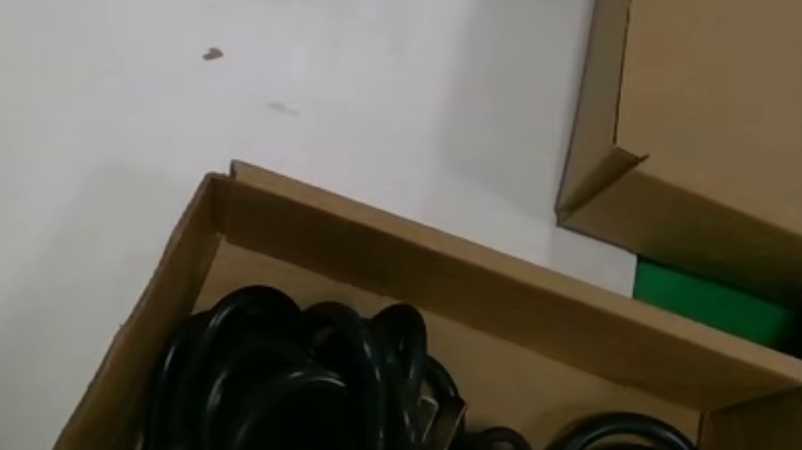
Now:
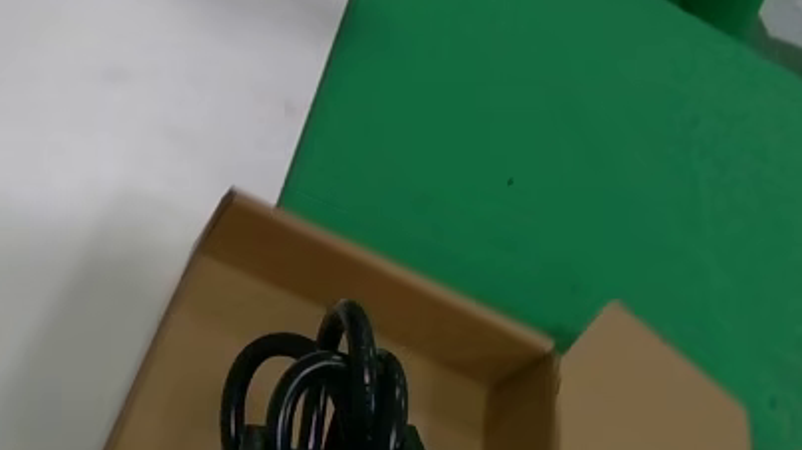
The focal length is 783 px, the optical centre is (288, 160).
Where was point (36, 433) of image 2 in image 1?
out of view
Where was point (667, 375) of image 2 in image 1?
out of view
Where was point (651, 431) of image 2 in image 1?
out of view
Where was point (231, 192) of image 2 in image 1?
out of view
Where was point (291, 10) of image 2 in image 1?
out of view
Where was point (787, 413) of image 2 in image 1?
out of view
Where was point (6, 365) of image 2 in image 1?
out of view
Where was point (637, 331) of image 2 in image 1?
out of view
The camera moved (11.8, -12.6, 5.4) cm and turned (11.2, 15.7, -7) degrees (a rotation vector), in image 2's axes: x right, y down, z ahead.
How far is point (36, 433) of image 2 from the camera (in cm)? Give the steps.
Match in image 1: out of view, so can't triangulate
Depth by eye ~ 31.5 cm
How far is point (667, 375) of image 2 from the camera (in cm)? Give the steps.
Match in image 1: out of view, so can't triangulate
Depth by eye ~ 41.2 cm
